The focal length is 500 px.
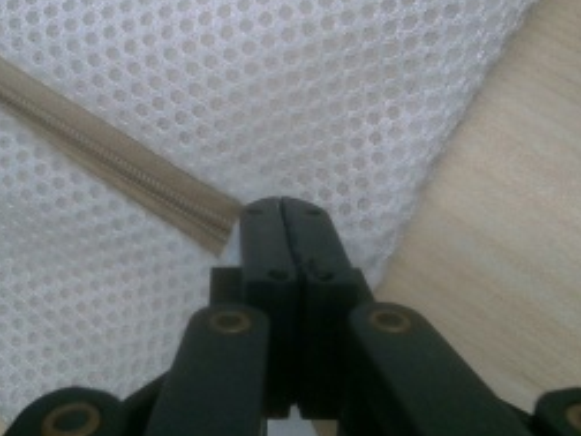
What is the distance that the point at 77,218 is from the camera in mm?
113

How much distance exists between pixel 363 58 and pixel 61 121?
71mm

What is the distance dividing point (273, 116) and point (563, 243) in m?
0.066

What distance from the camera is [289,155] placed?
11.0 centimetres

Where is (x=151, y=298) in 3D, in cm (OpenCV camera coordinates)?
(-3.2, 1.8, 11.2)

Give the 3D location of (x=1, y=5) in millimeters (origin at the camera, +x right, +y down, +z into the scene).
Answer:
(-71, -52, 115)

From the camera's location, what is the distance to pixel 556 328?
11.1 cm

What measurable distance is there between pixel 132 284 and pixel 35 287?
25 mm

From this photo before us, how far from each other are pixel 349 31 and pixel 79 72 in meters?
0.063

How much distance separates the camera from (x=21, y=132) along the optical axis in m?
0.115

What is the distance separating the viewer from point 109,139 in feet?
0.373

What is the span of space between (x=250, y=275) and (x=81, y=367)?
0.064m

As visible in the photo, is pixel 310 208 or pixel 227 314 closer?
pixel 227 314

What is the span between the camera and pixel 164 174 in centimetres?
11.3

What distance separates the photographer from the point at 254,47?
4.34 inches

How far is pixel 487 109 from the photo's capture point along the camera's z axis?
0.370 feet

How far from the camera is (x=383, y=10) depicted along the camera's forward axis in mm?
108

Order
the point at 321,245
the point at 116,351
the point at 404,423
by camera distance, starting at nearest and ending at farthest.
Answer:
the point at 404,423 → the point at 321,245 → the point at 116,351

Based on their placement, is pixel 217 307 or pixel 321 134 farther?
pixel 321 134

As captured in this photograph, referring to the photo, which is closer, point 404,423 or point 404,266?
point 404,423

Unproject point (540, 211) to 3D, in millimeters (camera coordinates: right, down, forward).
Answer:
(52, -2, 111)

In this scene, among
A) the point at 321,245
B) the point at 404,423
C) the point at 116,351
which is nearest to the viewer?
the point at 404,423

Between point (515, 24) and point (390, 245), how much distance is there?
53 mm
